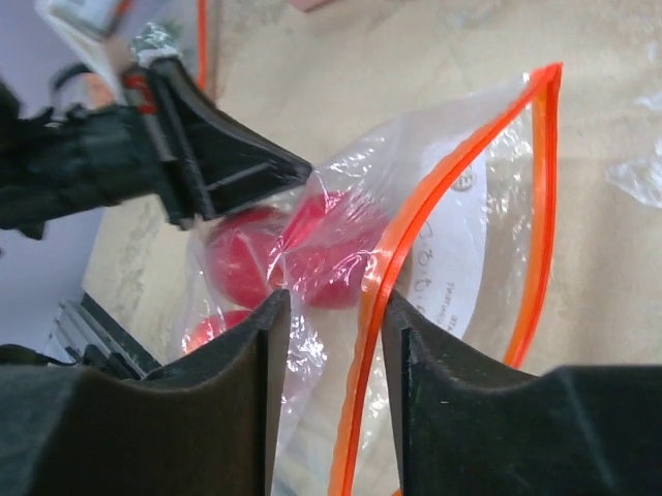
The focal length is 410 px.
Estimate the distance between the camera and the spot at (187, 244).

18.5 inches

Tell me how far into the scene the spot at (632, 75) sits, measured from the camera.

8.0 inches

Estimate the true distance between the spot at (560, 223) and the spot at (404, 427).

6.3 inches

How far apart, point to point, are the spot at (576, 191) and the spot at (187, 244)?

15.7 inches

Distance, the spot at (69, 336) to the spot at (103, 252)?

5.9 inches

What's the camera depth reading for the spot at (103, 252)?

26.1 inches

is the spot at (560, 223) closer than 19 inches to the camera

Yes

